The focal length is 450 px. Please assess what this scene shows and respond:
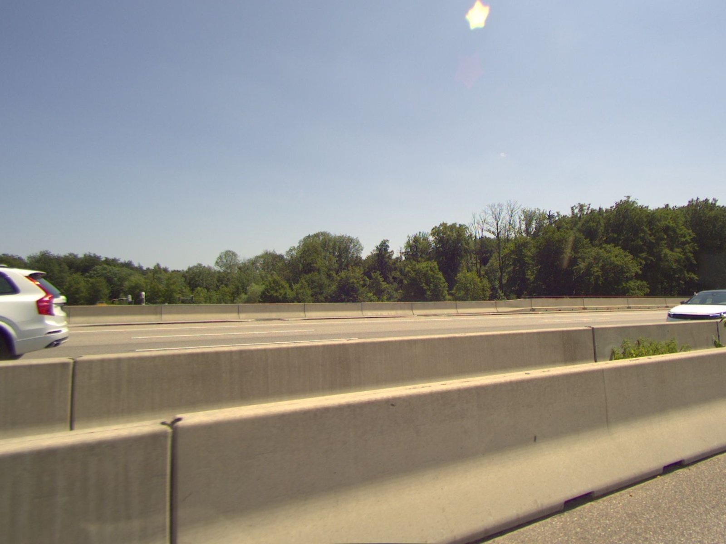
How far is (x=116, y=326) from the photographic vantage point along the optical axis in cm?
831

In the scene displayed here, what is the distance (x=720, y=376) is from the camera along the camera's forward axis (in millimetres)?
4154

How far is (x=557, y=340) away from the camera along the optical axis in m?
5.77

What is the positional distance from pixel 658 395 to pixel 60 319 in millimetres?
8776

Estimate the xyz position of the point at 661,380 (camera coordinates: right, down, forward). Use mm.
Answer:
(2577, 902, 3702)

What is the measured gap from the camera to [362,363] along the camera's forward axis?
14.5 feet

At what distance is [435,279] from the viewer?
79.1 metres

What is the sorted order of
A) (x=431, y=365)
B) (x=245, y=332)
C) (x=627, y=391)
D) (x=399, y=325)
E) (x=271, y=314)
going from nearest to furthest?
(x=627, y=391) < (x=431, y=365) < (x=245, y=332) < (x=399, y=325) < (x=271, y=314)

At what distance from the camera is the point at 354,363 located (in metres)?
4.39

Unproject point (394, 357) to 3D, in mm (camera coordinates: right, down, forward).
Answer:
(331, 853, 4622)

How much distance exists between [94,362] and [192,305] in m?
1.91

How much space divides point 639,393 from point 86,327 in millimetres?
8408

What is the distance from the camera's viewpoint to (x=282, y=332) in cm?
1431

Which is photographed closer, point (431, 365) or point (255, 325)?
point (431, 365)

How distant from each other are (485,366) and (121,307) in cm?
662

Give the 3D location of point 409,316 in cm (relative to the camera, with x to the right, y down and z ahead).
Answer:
(252, 228, 2384)

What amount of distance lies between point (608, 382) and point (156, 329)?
783 cm

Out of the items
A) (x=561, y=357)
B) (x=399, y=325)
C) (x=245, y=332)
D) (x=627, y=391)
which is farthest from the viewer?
(x=399, y=325)

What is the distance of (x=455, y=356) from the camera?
498cm

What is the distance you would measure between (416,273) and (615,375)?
76.2 metres

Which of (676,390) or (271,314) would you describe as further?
(271,314)

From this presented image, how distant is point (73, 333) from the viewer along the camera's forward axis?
7987 millimetres

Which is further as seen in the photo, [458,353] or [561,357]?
[561,357]
